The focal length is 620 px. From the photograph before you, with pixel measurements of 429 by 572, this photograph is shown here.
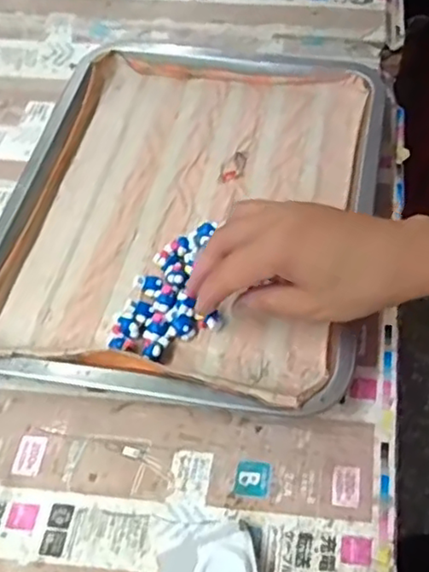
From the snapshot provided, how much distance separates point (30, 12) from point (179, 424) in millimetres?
404

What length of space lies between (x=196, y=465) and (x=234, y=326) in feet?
0.30

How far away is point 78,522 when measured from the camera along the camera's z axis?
0.37 meters

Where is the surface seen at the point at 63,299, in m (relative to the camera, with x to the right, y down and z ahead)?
(-0.101, 0.009, 0.447)

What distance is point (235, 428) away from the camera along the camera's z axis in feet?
1.27

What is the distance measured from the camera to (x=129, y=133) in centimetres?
52.7

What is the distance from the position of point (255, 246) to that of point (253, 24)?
0.914ft

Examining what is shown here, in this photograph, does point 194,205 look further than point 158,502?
Yes

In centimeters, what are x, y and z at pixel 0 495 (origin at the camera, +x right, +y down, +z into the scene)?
(-12.1, 12.0, 38.4)

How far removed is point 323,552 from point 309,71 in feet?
1.23

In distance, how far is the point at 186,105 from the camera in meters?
0.53

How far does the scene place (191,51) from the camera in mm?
541

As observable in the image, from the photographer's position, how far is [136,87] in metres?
0.55

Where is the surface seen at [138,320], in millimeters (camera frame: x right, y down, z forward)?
(-48, 22, 420)

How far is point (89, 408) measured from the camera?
1.333 ft

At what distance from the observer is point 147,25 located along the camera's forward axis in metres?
0.56

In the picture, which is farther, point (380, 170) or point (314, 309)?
point (380, 170)

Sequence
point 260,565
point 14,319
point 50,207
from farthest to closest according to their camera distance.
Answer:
1. point 50,207
2. point 14,319
3. point 260,565

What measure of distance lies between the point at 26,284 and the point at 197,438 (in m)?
0.17

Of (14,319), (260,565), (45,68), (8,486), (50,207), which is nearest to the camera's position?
(260,565)

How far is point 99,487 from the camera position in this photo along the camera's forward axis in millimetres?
379

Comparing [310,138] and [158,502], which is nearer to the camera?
[158,502]

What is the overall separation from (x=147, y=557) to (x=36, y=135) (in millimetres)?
341
